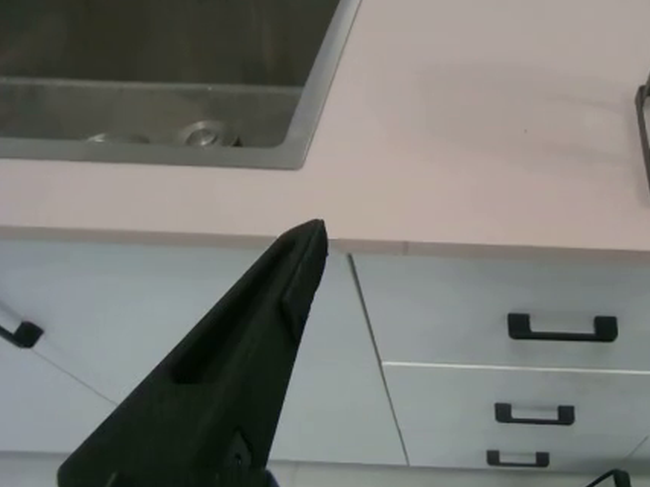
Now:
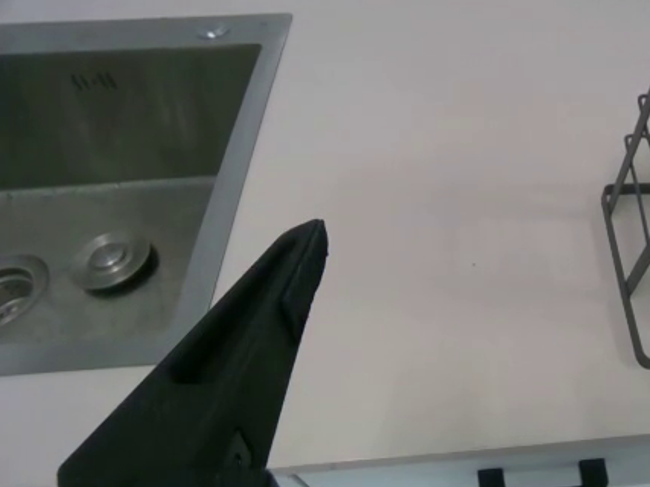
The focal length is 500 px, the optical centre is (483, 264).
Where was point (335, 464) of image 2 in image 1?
[407, 247]
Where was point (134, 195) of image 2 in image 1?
[225, 96]
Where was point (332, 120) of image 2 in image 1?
[413, 22]
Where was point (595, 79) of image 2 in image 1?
[639, 14]
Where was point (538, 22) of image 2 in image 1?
out of view
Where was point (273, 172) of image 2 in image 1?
[364, 53]
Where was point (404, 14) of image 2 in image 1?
out of view
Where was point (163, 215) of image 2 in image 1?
[249, 114]
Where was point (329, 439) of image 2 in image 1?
[403, 230]
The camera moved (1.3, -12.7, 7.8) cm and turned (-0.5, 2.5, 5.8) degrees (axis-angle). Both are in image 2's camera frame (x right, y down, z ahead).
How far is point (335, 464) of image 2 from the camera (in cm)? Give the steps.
Match in image 1: (407, 247)
Lens distortion: small
Corrected for the turn = (407, 247) rotated by (0.5, -2.5, -5.8) degrees = (383, 251)
Shift in y = 251 − 464 = -213 px
Pixels from centre = 251 − 264 = -13 px
Depth = (focal length × move down − pixels from centre × move ahead) ÷ shift = (500 × (-12.7) − (-13) × 7.8) ÷ (-213) = (-6350 − (-101.4)) ÷ (-213) = -6248.6 ÷ (-213) = 29.3 cm
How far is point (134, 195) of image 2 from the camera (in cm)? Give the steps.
Match in image 1: (225, 96)
Lens distortion: small
Corrected for the turn = (225, 96) rotated by (0.5, -2.5, -5.8) degrees = (179, 116)
Shift in y = 116 − 195 = -79 px
Pixels from centre = 116 − 264 = -148 px
Depth = (focal length × move down − pixels from centre × move ahead) ÷ shift = (500 × (-12.7) − (-148) × 7.8) ÷ (-79) = (-6350 − (-1154.4)) ÷ (-79) = -5195.6 ÷ (-79) = 65.8 cm
